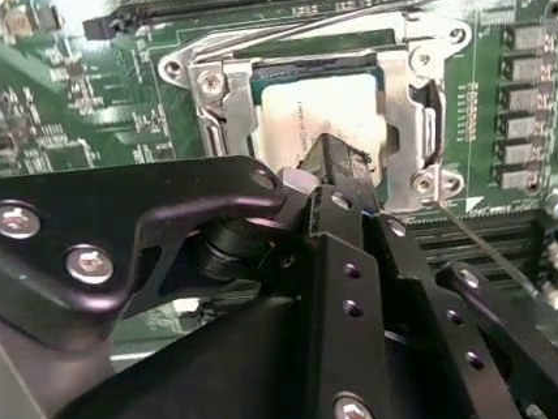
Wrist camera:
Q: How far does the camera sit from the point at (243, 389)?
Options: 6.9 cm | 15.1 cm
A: 6.9 cm
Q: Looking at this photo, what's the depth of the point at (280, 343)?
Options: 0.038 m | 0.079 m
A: 0.079 m
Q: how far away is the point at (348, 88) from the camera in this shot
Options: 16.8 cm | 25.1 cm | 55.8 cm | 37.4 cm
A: 16.8 cm
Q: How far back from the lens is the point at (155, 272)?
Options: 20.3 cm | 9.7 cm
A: 9.7 cm
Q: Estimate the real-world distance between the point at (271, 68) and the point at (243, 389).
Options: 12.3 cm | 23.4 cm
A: 12.3 cm
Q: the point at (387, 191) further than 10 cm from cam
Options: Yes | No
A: Yes
